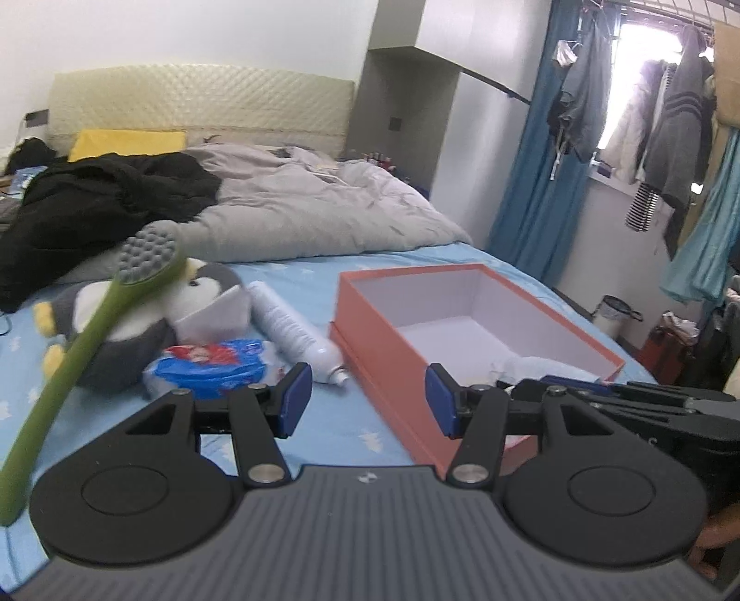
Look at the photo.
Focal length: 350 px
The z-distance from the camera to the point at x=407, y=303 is 60.5 centimetres.
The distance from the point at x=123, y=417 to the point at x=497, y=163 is 252.1 centimetres.
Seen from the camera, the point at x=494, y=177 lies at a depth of 231.1 centimetres.
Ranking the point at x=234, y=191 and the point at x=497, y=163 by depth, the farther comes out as the point at x=497, y=163.
